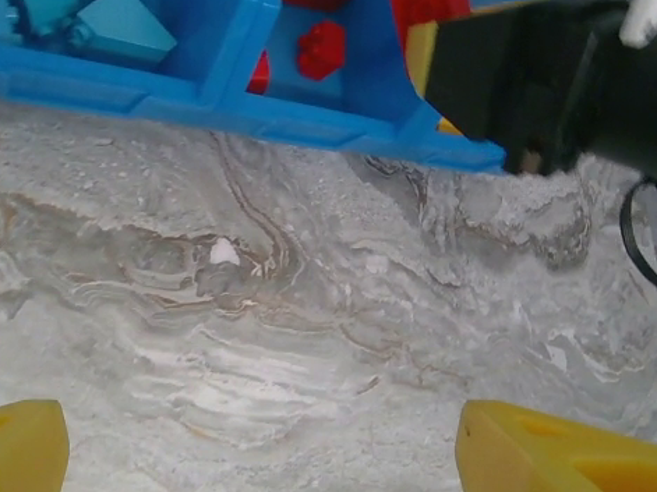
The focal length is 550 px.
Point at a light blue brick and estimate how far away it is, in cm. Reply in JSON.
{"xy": [117, 25], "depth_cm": 31.7}
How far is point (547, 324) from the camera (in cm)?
51.9
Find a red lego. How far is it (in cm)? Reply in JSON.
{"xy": [322, 46], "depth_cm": 39.7}
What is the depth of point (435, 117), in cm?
37.1
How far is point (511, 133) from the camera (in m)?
0.224
